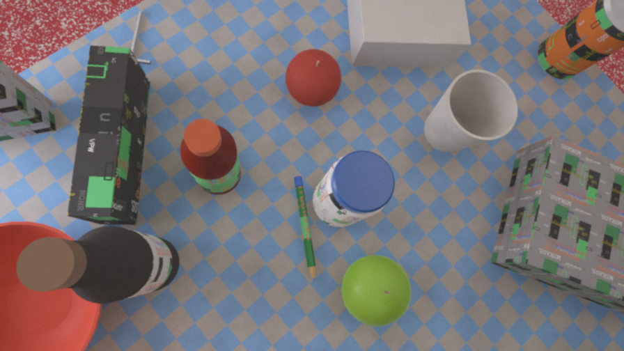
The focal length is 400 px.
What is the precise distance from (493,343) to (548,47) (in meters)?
0.40

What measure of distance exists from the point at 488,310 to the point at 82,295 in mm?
436

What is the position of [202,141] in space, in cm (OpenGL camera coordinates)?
(-9.3, 2.9, -33.8)

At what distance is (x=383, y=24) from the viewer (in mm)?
483

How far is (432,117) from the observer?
49.0cm

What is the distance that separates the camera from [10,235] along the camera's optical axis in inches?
15.82

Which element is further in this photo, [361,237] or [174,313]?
[361,237]

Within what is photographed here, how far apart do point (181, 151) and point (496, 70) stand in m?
0.44

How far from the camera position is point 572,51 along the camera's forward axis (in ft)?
1.69

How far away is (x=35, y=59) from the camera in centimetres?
110.9

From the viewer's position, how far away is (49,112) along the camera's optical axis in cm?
45.7

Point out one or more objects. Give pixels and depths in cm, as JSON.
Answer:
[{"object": "box", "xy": [110, 138], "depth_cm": 39.1}, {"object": "hex key", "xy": [136, 37], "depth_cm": 49.9}, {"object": "bottle", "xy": [99, 264], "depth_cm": 26.4}]

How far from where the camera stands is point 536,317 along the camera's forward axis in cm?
49.3

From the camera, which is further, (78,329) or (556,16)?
(556,16)

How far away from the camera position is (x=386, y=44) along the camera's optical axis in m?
0.48

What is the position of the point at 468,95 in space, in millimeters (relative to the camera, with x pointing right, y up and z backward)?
(193, 98, -493)

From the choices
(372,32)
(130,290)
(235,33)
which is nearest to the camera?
(130,290)

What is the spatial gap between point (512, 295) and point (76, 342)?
1.617 feet
